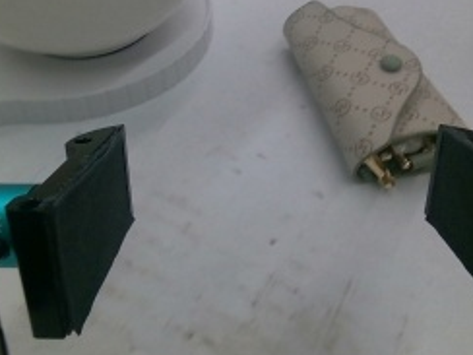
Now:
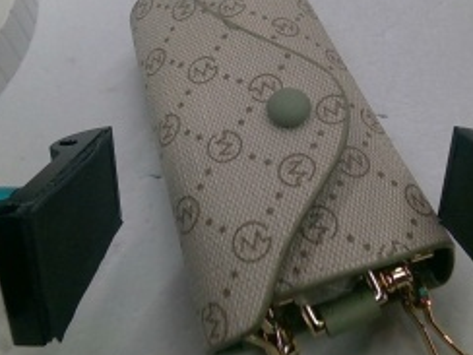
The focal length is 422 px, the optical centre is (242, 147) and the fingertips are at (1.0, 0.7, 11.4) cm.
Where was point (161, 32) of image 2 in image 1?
[313, 28]
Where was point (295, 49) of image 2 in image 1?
[390, 39]
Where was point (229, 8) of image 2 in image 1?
[350, 20]
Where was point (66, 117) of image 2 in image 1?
[244, 74]
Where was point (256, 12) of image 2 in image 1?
[364, 23]
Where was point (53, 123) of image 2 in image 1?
[237, 76]
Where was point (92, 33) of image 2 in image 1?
[249, 33]
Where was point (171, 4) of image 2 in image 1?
[317, 15]
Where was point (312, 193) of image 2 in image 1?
[406, 97]
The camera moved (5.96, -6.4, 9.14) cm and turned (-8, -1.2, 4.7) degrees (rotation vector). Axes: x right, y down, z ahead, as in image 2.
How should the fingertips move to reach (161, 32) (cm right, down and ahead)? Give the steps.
In image 1: (313, 28)
Lens distortion: small
With the camera's turn undone = (313, 28) rotated by (8, 1.2, -4.7) degrees = (313, -45)
Shift in x = 313 − 161 = 152 px
Pixels from centre = 313 − 242 = 71 px
Depth = (focal length × move right − pixels from centre × move ahead) / shift = (422 × 5.96 − 71 × 9.14) / 152 = (2515.12 − 648.94) / 152 = 1866.18 / 152 = 12.3 cm
Right of the camera = (x − centre x) × depth / focal length = (161 − 242) × 12.3 / 422 = -2.4 cm
Down from the camera = (y − centre y) × depth / focal length = (32 − 147) × 12.3 / 422 = -3.4 cm
Offset = (right, down, depth) − fingertips = (-2.4, -3.4, 12.3) − (1.0, 0.7, 11.4) = (-3.4, -4.1, 0.9) cm
Between the fingers? no
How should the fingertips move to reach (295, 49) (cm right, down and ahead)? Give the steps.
In image 1: (390, 39)
Lens distortion: small
With the camera's turn undone = (390, 39) rotated by (8, 1.2, -4.7) degrees = (395, -41)
Shift in x = 395 − 295 = 100 px
Pixels from centre = 395 − 242 = 153 px
Depth = (focal length × move right − pixels from centre × move ahead) / shift = (422 × 5.96 − 153 × 9.14) / 100 = (2515.12 − 1398.42) / 100 = 1116.7 / 100 = 11.2 cm
Right of the camera = (x − centre x) × depth / focal length = (295 − 242) × 11.2 / 422 = 1.4 cm
Down from the camera = (y − centre y) × depth / focal length = (49 − 147) × 11.2 / 422 = -2.6 cm
Offset = (right, down, depth) − fingertips = (1.4, -2.6, 11.2) − (1.0, 0.7, 11.4) = (0.4, -3.3, -0.2) cm
Between the fingers? no
